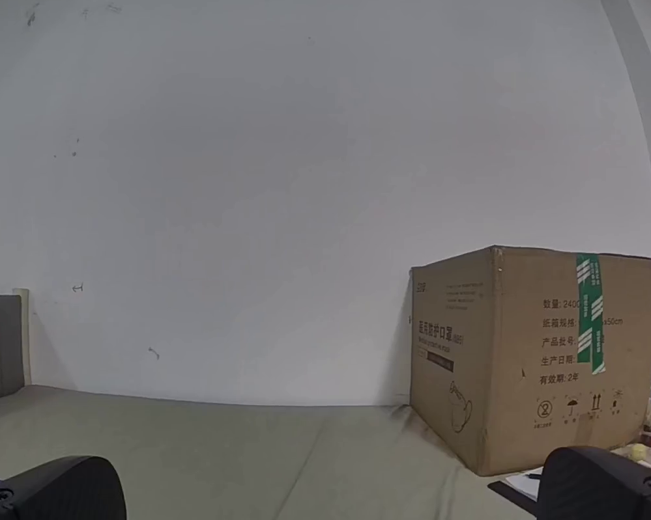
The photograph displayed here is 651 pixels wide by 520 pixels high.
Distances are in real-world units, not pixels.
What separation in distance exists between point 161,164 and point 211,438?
3.243 ft

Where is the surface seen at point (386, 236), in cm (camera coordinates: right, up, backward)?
(22.1, 8.6, -132.8)

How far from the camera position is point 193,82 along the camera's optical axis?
1335mm

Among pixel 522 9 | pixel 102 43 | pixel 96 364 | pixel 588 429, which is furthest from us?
pixel 522 9

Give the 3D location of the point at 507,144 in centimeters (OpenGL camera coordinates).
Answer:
(76.7, 49.7, -140.9)

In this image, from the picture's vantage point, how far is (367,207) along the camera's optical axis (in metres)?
1.33

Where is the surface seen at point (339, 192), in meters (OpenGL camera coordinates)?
(0.049, 0.244, -1.331)

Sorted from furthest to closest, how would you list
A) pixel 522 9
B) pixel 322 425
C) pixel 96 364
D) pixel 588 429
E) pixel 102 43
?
pixel 522 9 → pixel 102 43 → pixel 96 364 → pixel 322 425 → pixel 588 429

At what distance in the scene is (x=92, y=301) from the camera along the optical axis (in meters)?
1.22

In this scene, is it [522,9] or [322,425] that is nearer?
[322,425]

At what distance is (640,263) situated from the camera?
2.399 feet

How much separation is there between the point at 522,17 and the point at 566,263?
62.80 inches

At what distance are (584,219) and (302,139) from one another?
1283 mm

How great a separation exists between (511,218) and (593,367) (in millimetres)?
811

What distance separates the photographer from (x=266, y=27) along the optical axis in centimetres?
138.7

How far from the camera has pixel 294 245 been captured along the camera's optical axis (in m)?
1.30

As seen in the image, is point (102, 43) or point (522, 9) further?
point (522, 9)

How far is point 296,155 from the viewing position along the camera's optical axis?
1.33 meters

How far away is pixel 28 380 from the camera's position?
1.12 m

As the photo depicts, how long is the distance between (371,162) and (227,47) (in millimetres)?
780

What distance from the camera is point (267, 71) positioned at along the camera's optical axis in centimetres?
136.3

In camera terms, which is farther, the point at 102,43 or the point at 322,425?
the point at 102,43

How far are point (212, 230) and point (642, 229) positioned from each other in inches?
80.14
